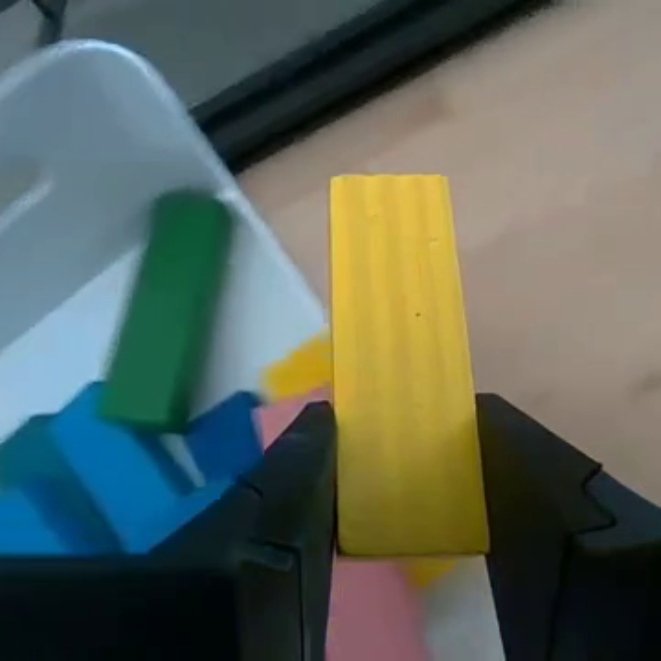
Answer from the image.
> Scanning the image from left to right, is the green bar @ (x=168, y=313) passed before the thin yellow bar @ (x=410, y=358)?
Yes.
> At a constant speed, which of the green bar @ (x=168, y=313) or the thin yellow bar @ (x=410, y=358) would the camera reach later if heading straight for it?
The green bar.
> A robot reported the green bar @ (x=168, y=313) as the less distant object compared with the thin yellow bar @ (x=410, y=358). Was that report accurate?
No.
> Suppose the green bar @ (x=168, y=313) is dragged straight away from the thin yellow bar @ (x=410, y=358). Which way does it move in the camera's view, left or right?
Left.
